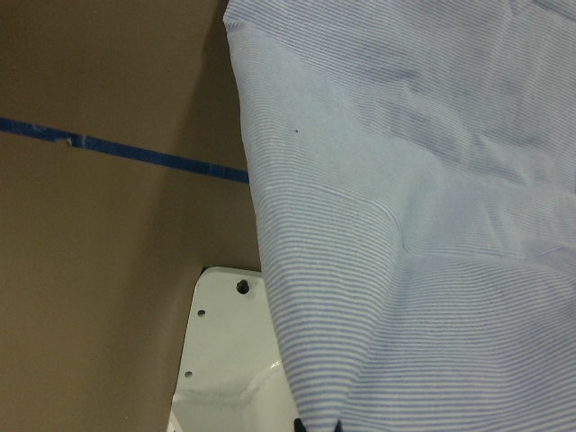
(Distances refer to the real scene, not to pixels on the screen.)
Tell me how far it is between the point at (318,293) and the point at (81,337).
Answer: 27.5 centimeters
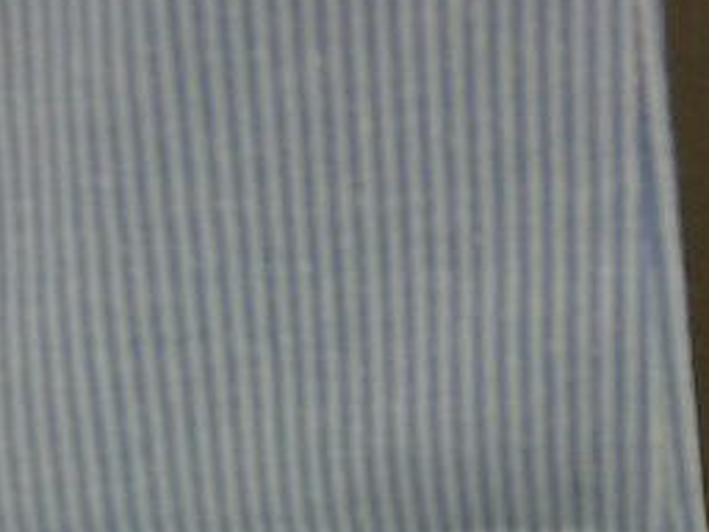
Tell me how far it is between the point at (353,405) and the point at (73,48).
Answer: 4.9 centimeters
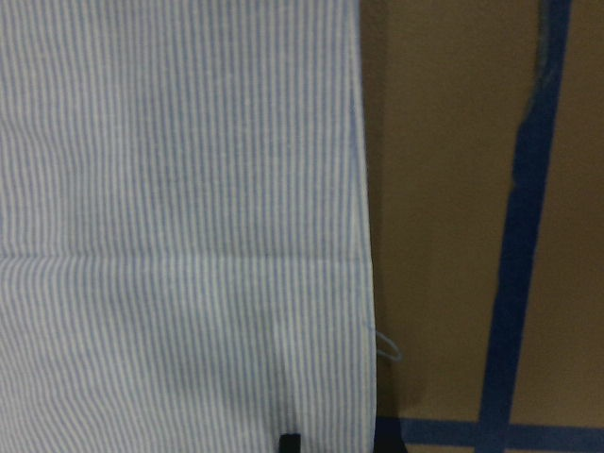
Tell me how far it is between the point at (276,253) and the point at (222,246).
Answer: 1.7 centimeters
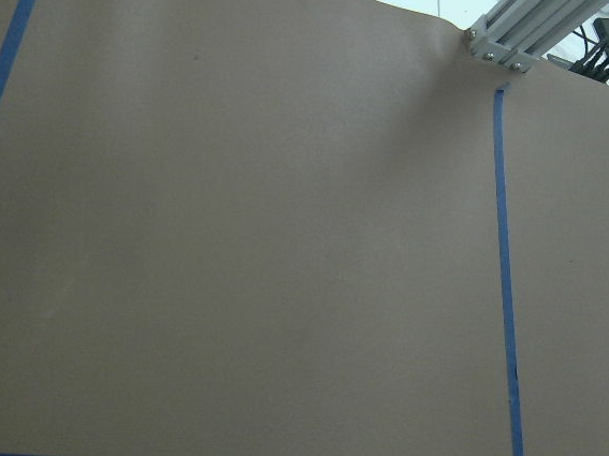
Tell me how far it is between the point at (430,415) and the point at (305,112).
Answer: 24.4 centimeters
